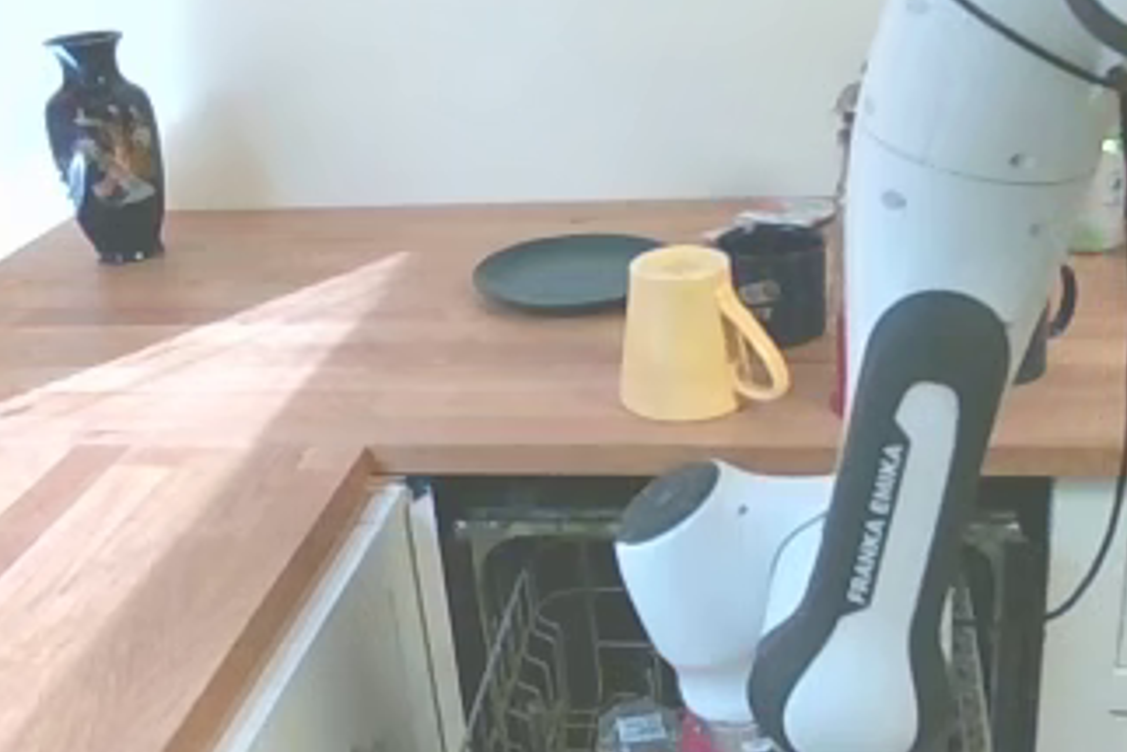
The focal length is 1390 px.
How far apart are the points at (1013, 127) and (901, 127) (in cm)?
4.9
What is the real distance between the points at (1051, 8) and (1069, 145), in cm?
6.0
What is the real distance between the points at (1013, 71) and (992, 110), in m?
0.018
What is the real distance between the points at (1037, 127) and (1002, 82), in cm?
2.5
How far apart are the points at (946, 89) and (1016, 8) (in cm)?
4.3
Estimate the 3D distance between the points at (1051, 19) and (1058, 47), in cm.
1.2
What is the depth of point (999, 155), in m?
0.589
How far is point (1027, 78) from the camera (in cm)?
57.4
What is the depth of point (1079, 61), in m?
0.572
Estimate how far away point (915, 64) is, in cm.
59.7
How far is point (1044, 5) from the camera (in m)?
0.563
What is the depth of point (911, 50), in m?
0.599
